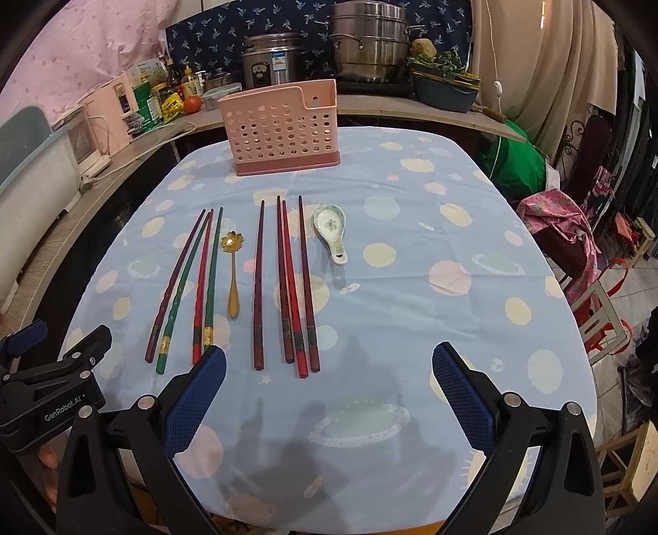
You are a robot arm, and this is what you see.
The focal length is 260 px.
Input: Which is closest to the camera between the pink perforated utensil holder and the gold flower-bowl spoon seen at 232,272? Reply in plain English.
Output: The gold flower-bowl spoon, by the look of it.
Input: From this photo, how wide is the white ceramic spoon seen at 331,231 in cm? Reply in plain English.
Output: Somewhere near 3.1 cm.
Input: Q: distance between the gold flower-bowl spoon seen at 232,272 and the white ceramic spoon seen at 331,231 in cm? Reply in plain English.
Output: Around 12.2 cm, point to point.
